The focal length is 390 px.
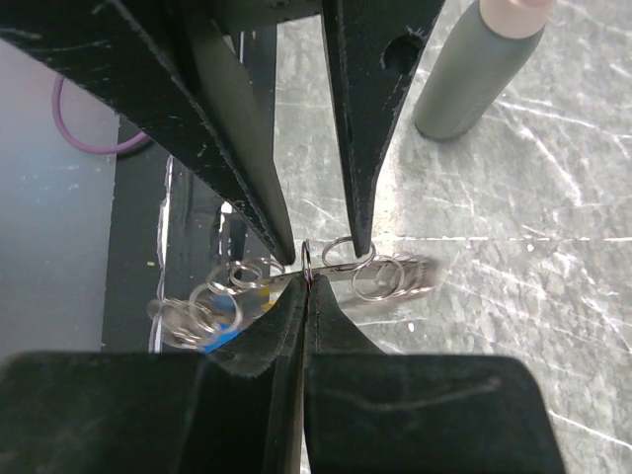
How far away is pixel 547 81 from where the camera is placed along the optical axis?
0.414 m

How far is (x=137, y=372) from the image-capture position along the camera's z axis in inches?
1.30

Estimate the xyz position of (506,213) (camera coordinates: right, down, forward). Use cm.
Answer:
(18.3, -2.1, 38.6)

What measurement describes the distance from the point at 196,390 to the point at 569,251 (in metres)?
0.430

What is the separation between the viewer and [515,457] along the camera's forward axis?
0.028 meters

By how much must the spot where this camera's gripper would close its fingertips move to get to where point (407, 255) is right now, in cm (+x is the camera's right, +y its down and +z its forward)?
(8.7, 0.1, 22.8)

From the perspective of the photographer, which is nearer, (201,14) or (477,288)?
(201,14)

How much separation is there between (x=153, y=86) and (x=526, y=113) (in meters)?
0.429

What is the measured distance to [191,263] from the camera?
14.59 inches

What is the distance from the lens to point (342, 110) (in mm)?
86

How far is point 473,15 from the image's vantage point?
270mm

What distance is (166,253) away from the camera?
1.217ft

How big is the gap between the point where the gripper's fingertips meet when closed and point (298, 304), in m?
0.040

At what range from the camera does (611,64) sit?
0.419 m

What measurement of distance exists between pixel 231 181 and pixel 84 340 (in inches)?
13.43

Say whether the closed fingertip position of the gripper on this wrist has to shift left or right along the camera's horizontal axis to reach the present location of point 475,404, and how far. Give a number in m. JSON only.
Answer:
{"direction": "right", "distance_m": 0.018}

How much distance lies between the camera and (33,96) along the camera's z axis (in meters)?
0.402

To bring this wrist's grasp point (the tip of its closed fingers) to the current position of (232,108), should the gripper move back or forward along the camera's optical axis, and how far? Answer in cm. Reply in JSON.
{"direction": "back", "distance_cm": 4.8}

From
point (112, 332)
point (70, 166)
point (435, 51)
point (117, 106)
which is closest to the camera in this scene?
point (117, 106)

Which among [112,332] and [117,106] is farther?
[112,332]

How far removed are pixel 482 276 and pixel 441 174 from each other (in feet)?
0.355

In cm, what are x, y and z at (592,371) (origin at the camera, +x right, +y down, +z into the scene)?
(25.2, 12.7, 35.8)

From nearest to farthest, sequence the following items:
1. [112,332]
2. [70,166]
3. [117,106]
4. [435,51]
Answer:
1. [117,106]
2. [112,332]
3. [70,166]
4. [435,51]

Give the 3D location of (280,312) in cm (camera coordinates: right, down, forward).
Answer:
(-1.1, 2.0, 10.2)

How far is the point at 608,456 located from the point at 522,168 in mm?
276
